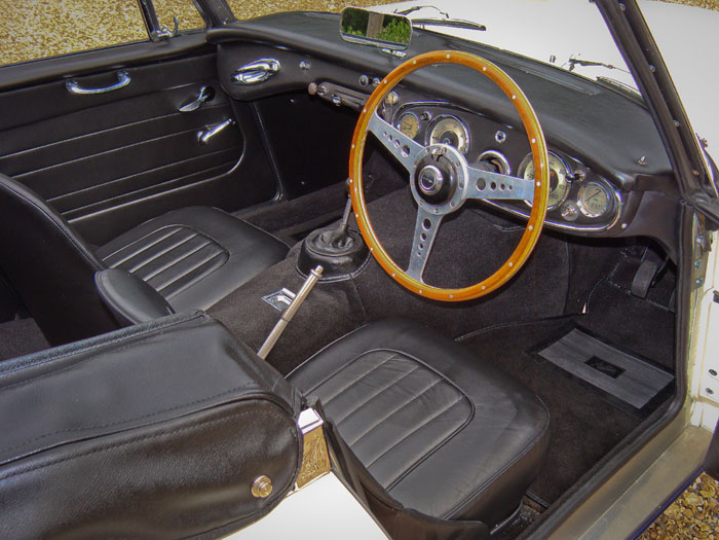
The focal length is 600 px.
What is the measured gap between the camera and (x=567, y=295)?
215cm

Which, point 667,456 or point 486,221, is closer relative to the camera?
point 667,456

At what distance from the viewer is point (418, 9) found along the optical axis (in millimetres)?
2055

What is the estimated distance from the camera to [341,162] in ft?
9.01

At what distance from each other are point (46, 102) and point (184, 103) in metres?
0.48

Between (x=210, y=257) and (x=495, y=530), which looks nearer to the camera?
(x=495, y=530)

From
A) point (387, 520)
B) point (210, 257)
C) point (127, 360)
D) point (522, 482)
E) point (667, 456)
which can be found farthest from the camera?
point (210, 257)

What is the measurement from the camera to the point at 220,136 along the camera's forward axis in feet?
7.89

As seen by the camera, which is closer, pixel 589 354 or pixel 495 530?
pixel 495 530

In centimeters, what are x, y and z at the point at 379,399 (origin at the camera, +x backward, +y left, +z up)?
(-139, -5, -30)

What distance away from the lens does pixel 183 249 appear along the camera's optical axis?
1.95m

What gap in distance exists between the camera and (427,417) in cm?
135

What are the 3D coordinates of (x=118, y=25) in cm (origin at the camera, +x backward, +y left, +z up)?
(-540, 218, 222)

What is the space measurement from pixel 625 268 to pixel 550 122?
42.2 inches

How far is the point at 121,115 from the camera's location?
214 cm

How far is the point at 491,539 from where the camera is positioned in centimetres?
134

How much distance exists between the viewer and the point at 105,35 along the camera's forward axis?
207 inches

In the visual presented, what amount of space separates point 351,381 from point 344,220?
1.76ft

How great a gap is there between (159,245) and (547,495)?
1422 millimetres

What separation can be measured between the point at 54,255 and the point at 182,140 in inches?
43.2

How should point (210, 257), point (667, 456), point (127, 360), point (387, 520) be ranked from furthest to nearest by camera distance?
point (210, 257) > point (667, 456) > point (387, 520) > point (127, 360)

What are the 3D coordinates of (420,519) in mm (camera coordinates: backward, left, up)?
(-1000, -102, -418)

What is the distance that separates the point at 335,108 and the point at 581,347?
1383 millimetres
